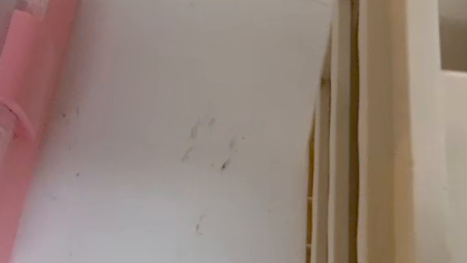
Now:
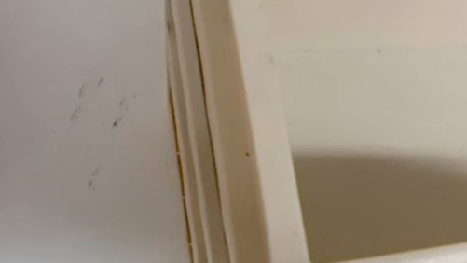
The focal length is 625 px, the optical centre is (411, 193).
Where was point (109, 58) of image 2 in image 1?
[221, 97]
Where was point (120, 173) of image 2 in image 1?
[226, 217]
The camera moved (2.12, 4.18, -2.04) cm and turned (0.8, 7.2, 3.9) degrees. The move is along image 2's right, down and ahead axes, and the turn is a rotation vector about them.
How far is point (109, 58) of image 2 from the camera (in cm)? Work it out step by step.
In image 1: (221, 97)
Lens distortion: small, but non-square pixels can throw off triangulation
Depth by eye ≈ 42.4 cm
